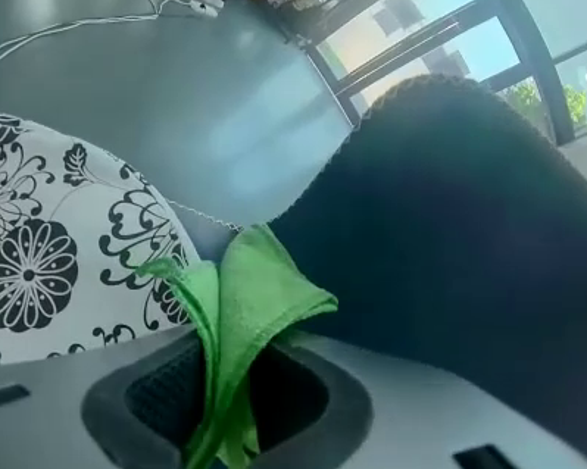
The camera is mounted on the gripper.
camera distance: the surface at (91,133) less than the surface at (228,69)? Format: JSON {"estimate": true}
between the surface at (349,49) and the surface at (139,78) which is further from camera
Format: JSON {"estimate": "surface at (349,49)"}
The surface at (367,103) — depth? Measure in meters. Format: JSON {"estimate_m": 2.56}
